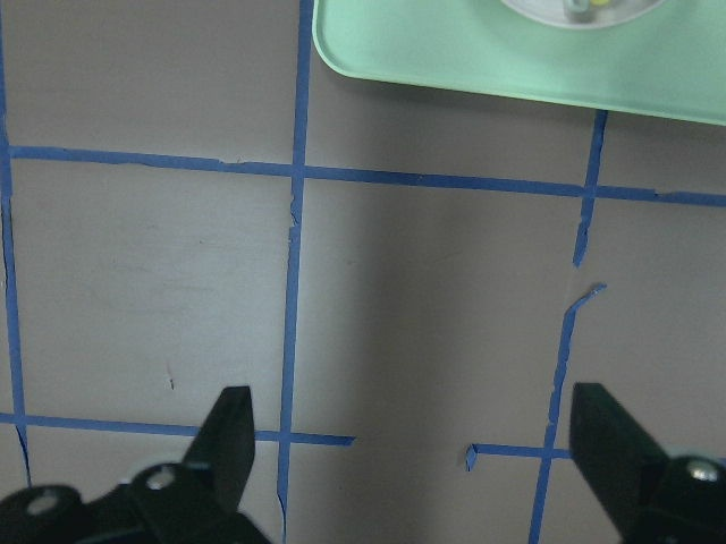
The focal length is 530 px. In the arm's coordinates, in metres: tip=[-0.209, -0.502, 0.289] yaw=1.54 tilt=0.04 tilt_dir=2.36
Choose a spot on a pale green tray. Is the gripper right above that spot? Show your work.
Pale green tray: at (653, 65)
Where the gripper would land: (385, 254)
Offset right in the image ≈ 0.209 m
Offset up in the image ≈ 0.145 m
Image right, in the arm's axes = (cos(yaw), sin(yaw)) = (cos(1.54), sin(1.54)) = (0.031, 1.000)
Image up, in the arm's axes = (-sin(yaw), cos(yaw)) = (-1.000, 0.031)
Move = offset right × image right + offset up × image up = 0.209 × (0.031, 1.000) + 0.145 × (-1.000, 0.031) = (-0.139, 0.213) m
Target = tip + move = (-0.209, -0.502) + (-0.139, 0.213) = (-0.348, -0.289) m
Length of the move = √((-0.139)² + 0.213²) = 0.254 m
Lined up (within 0.02 m)? 0.254 ≥ 0.02, so no
